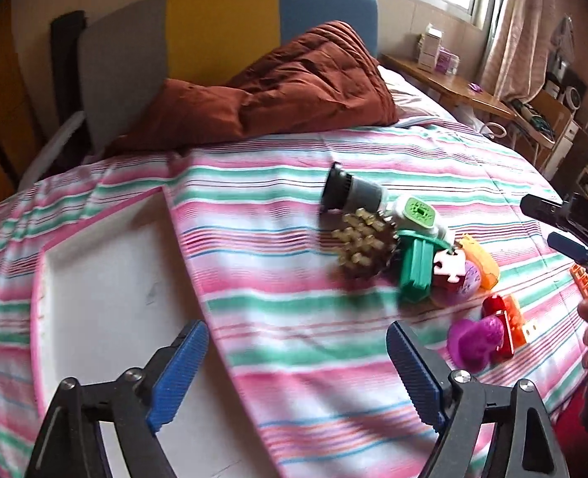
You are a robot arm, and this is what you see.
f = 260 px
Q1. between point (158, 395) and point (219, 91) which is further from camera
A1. point (219, 91)

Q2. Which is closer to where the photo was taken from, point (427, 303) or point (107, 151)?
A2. point (427, 303)

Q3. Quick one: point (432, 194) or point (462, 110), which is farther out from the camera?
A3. point (462, 110)

